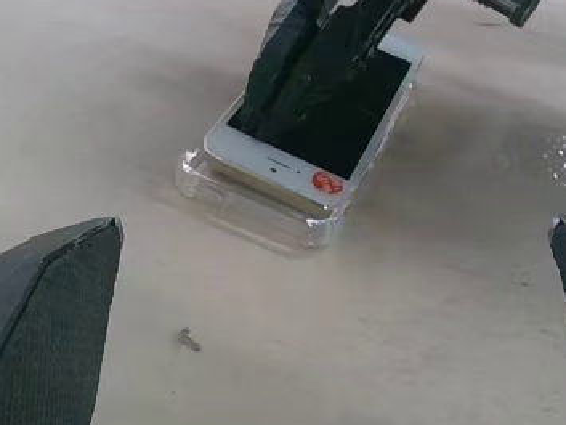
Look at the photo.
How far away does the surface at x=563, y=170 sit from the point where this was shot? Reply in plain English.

The distance between the lens and the surface at x=563, y=170 is 258 mm.

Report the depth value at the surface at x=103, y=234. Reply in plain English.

The surface at x=103, y=234 appears at a camera distance of 92 mm.

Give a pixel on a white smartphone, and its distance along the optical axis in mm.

x=305, y=148, 225 mm

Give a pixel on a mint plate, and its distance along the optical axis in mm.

I can't see the mint plate here.

